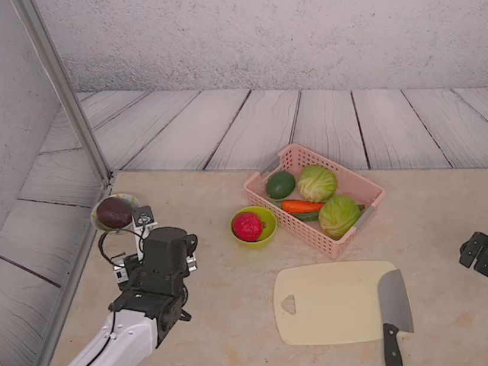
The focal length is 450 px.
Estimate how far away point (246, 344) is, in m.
0.922
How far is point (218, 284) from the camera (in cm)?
101.4
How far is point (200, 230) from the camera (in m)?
1.119
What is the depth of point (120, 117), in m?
1.137
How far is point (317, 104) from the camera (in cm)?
111.2
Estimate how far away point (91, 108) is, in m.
1.115
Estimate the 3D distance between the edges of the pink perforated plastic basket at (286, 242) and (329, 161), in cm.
24.3
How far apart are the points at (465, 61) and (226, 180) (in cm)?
66.7
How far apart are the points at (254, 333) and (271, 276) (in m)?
0.140
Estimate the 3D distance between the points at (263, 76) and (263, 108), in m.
0.085
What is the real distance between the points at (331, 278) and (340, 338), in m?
0.143
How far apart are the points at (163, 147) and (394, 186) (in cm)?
63.2
